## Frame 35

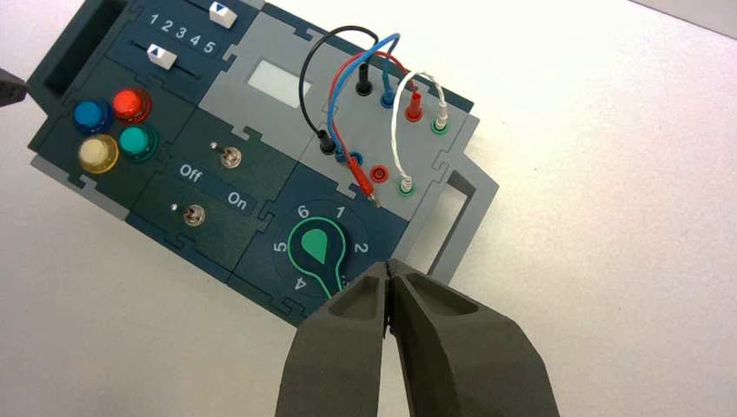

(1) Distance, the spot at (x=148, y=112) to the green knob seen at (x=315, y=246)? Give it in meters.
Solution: Approx. 0.184 m.
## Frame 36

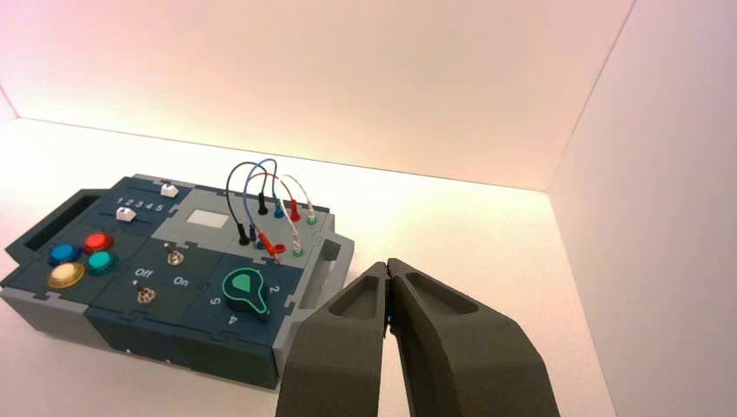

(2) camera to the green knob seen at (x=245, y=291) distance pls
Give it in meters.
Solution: Approx. 0.374 m.
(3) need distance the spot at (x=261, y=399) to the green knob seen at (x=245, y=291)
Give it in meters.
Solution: Approx. 0.123 m.
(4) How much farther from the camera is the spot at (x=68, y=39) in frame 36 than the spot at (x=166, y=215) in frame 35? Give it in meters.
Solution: 0.370 m.
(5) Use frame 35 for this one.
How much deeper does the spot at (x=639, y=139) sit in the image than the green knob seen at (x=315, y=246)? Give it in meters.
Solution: Approx. 0.104 m.
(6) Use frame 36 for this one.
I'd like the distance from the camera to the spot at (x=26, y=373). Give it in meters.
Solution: Approx. 0.401 m.
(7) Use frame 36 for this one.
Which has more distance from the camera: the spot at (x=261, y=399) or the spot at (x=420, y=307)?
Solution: The spot at (x=261, y=399).
